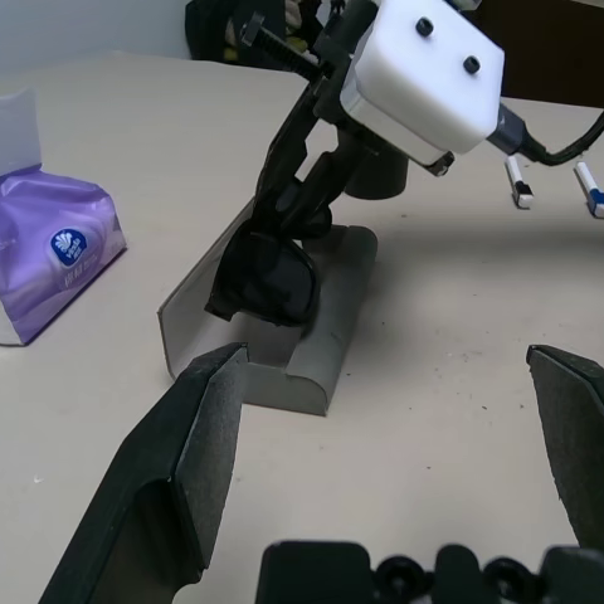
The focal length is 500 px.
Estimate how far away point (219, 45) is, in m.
1.652
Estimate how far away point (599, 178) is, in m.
0.458
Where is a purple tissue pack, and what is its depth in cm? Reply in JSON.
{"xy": [29, 235], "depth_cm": 29.4}
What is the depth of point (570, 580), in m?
0.057
